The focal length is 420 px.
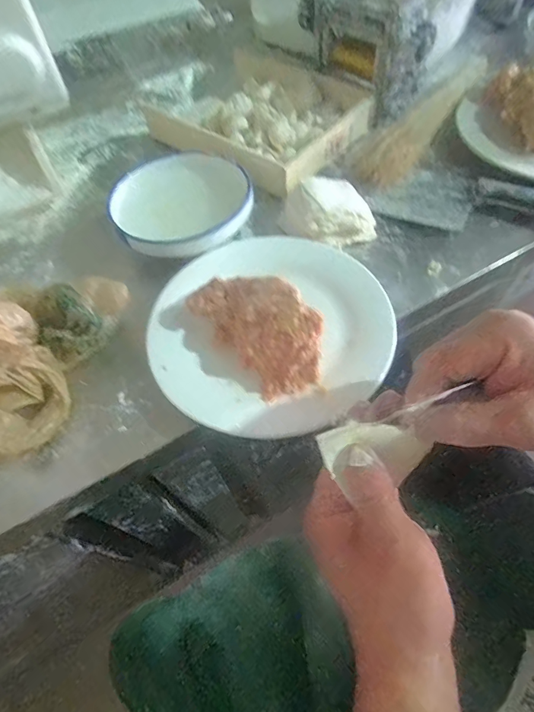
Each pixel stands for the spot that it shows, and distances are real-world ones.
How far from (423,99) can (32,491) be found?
25.72 inches

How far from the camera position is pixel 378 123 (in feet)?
1.91

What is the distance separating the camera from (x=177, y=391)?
0.36m

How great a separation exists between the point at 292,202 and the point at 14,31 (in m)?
0.33

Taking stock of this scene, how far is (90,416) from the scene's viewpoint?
0.37 m

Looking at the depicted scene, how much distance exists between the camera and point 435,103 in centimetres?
56.0

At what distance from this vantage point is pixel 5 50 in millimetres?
434

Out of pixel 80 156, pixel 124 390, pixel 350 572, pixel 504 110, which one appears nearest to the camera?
pixel 350 572

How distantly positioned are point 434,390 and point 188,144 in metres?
0.49

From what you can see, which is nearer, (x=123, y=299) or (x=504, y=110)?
(x=123, y=299)

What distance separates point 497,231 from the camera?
18.26 inches

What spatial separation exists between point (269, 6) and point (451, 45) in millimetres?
301

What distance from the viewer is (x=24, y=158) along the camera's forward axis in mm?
558

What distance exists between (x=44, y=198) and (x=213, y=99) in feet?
1.00

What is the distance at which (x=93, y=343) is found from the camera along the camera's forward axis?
1.279 feet

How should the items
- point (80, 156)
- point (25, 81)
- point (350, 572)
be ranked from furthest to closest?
point (80, 156)
point (25, 81)
point (350, 572)

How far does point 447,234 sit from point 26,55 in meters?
0.49

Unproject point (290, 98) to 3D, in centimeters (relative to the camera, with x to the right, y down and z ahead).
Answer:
(3.2, -35.5, 57.3)

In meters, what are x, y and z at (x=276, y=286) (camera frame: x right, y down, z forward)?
(0.008, -0.059, 0.355)

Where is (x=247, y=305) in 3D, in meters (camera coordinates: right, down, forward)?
(-0.017, -0.044, 0.357)

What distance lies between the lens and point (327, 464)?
253 millimetres

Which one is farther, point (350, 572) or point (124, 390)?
point (124, 390)
